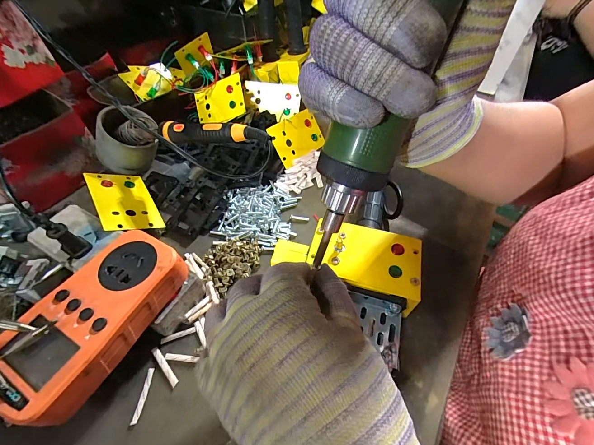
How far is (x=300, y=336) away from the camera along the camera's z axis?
119 mm

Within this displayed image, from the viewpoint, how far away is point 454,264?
0.28 metres

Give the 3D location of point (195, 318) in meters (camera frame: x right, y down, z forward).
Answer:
(-0.091, 0.086, 0.243)

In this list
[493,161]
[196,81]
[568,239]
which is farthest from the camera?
[196,81]

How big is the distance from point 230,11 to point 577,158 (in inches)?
19.96

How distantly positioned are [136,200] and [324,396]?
11.79 inches

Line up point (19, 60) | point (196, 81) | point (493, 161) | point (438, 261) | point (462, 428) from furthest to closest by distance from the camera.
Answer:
point (196, 81) → point (19, 60) → point (438, 261) → point (493, 161) → point (462, 428)

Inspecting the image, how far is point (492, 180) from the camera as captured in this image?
0.24 metres

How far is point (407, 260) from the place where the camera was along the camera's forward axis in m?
0.24

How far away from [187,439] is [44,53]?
1.539ft

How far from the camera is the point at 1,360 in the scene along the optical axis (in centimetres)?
16.8

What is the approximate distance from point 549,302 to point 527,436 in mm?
73

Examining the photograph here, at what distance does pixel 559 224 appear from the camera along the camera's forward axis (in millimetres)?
177

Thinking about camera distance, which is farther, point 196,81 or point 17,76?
point 196,81

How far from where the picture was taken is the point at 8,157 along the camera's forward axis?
28.5cm

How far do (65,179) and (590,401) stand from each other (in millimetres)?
494

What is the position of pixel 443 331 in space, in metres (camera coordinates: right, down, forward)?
(0.128, 0.095, 0.238)

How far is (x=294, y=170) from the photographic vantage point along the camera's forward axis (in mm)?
373

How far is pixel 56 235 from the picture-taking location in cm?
23.4

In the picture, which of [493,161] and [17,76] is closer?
[493,161]

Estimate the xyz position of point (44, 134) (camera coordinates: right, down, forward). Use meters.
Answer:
(-0.281, -0.098, 0.302)

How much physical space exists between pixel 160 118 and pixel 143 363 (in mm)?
336

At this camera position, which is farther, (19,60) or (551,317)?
(19,60)
